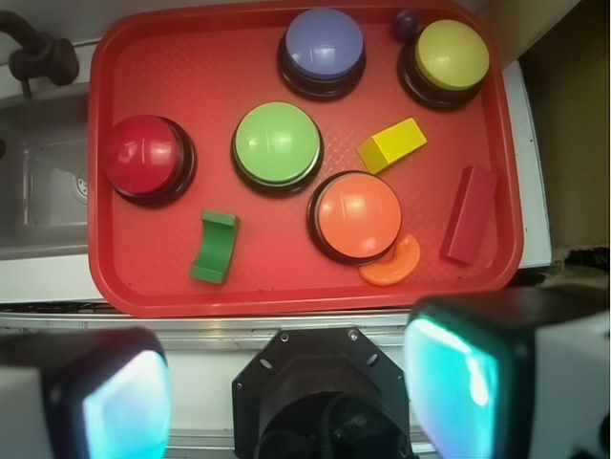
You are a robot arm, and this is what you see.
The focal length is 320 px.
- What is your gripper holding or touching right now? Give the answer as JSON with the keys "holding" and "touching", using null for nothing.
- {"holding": null, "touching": null}
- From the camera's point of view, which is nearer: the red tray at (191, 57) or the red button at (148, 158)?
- the red button
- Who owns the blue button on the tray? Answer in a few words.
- I can't tell from a photo.
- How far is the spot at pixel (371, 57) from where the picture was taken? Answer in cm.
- 31.2 centimetres
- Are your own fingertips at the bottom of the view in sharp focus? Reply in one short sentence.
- No, they look blurry.
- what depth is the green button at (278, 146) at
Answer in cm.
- 27.3 centimetres
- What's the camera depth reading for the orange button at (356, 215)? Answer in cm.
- 26.6 centimetres
